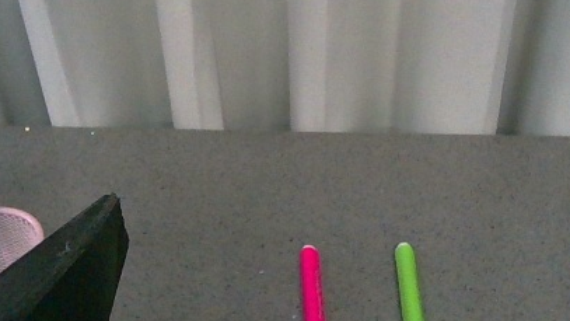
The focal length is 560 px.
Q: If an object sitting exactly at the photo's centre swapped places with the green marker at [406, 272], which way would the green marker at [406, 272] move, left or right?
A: Left.
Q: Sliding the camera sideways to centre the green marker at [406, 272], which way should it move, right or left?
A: Right.
